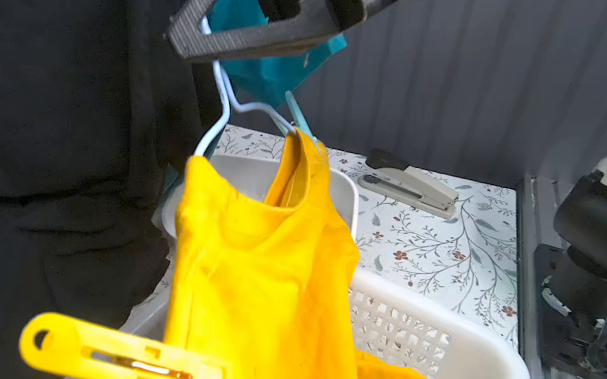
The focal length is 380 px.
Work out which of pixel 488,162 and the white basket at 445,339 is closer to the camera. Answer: the white basket at 445,339
